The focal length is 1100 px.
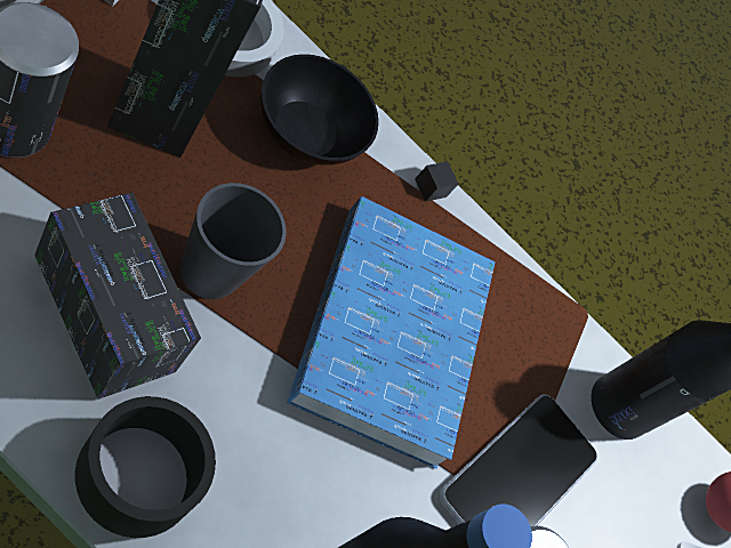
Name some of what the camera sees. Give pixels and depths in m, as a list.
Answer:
- phone (523,466): 0.954 m
- book (394,335): 0.936 m
- can (25,77): 0.793 m

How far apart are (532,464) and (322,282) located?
0.794 ft

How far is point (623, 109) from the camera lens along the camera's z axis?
89.64 inches

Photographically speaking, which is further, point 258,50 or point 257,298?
point 258,50

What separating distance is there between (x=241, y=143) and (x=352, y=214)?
0.119 m

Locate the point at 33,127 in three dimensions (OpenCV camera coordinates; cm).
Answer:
(-25.8, -11.4, 85.3)

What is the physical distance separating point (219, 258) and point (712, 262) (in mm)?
1570

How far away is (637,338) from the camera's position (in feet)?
6.593

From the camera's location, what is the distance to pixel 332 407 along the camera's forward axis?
88.0cm

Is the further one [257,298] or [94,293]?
[257,298]

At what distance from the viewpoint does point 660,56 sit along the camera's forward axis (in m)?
2.407

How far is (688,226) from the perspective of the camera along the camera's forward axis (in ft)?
7.219

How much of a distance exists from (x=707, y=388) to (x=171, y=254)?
1.511ft

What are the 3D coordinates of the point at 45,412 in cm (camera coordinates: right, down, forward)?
(-23.7, 10.3, 80.9)

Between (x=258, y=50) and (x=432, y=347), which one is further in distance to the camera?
(x=258, y=50)

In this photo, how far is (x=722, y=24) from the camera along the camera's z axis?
8.390 ft

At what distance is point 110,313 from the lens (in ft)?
2.577

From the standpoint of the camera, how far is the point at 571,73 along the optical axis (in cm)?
225.9
